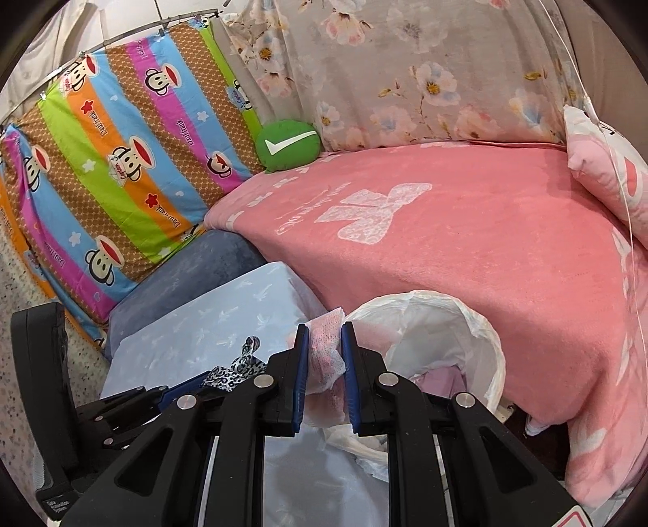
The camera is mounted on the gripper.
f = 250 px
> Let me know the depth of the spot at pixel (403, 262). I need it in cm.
39.7
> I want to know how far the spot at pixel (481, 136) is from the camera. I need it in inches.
26.0
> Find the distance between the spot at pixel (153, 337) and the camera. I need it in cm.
57.0
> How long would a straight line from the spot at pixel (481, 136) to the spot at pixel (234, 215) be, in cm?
98.9
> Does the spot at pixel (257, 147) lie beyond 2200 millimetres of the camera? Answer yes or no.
no
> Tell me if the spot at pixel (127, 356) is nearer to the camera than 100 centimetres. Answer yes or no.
yes
